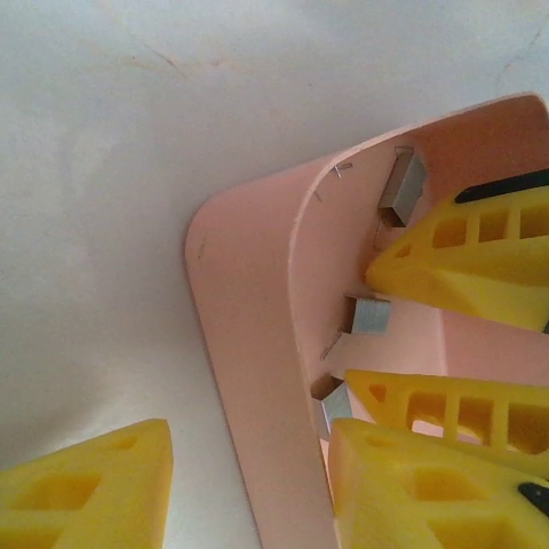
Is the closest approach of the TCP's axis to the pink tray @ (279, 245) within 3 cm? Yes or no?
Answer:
no
